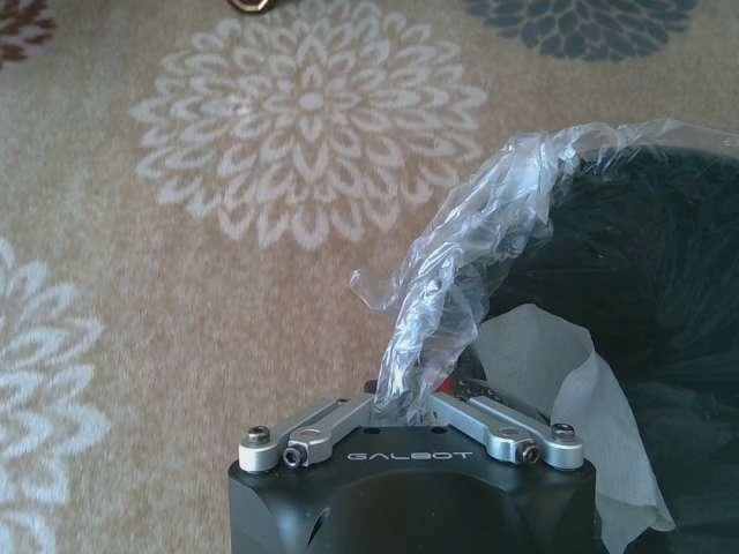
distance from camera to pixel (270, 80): 23.9 inches
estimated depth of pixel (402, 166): 21.4 inches
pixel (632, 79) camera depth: 24.3 inches
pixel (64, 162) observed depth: 21.3 inches
